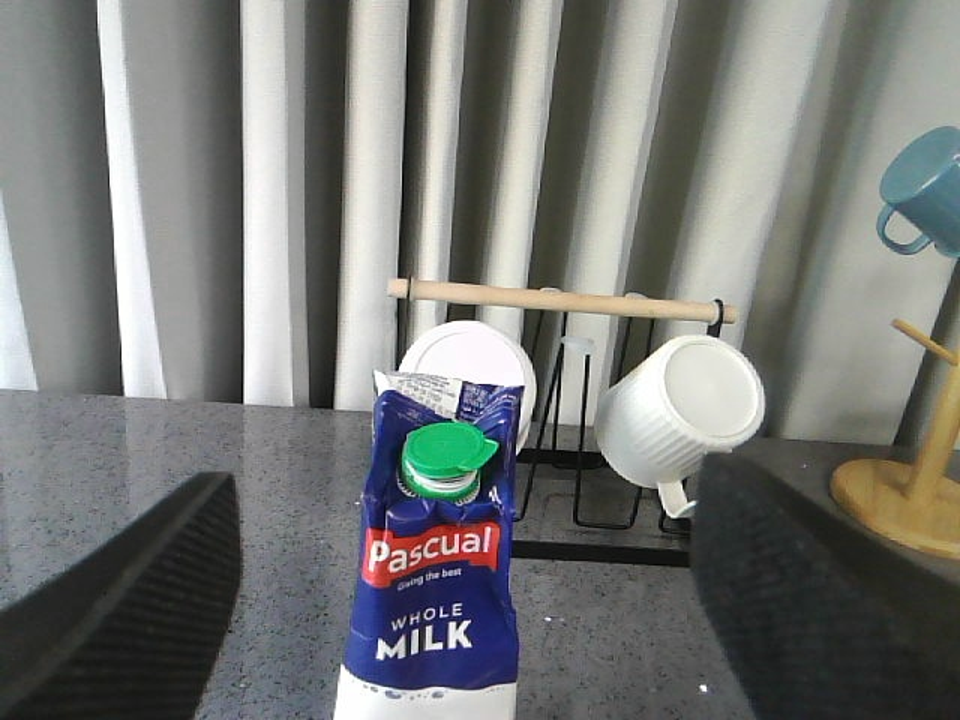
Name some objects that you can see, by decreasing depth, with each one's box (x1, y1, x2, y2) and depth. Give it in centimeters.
white curtain: [0, 0, 960, 442], 63.8 cm
wooden mug stand: [831, 320, 960, 560], 60.9 cm
black dish rack: [513, 312, 692, 567], 57.3 cm
blue mug: [876, 126, 960, 258], 51.8 cm
white mug: [594, 334, 765, 518], 45.7 cm
blue milk carton: [334, 375, 522, 720], 27.0 cm

